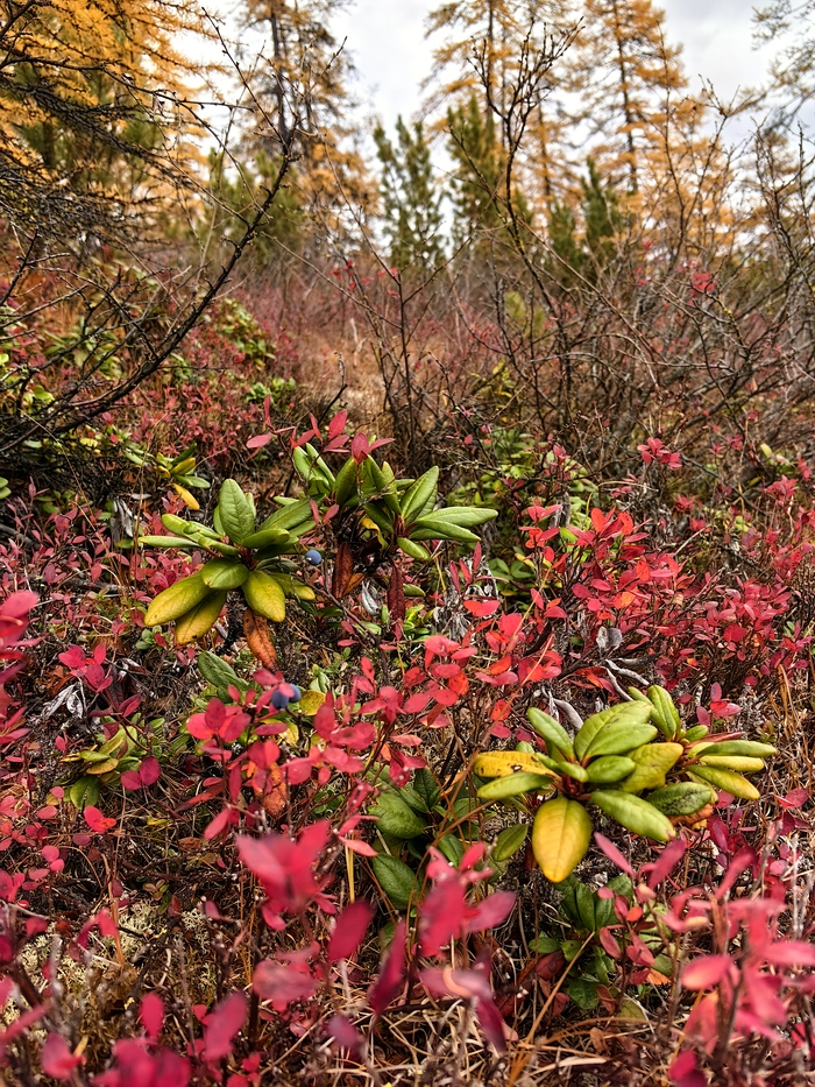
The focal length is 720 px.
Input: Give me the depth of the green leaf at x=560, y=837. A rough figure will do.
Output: I'd say 32 centimetres.
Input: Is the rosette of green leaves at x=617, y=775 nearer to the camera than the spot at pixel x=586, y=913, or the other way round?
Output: Closer: the rosette of green leaves at x=617, y=775
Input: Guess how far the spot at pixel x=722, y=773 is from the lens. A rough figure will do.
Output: Close to 37 centimetres.
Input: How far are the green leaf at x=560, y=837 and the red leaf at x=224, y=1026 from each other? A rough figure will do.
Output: I'd say 16 centimetres.
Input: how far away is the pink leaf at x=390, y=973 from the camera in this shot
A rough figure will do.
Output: The camera is 22 centimetres from the pink leaf at x=390, y=973.
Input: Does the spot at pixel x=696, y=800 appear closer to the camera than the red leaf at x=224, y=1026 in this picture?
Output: no
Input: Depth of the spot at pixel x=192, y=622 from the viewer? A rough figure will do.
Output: Estimated at 42 centimetres.
